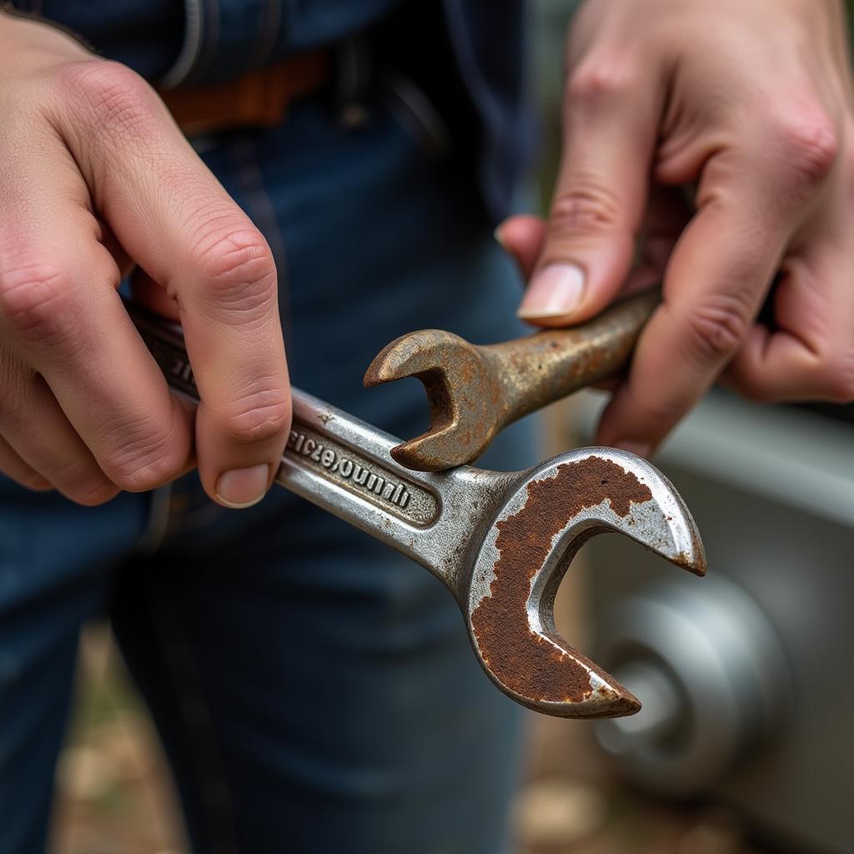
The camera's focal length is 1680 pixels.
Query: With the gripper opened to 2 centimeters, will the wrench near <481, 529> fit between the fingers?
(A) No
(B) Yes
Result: A
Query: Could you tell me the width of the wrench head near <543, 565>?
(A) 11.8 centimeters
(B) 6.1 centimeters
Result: B
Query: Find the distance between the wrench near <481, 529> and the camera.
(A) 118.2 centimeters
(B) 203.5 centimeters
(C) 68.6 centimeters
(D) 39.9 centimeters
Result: D
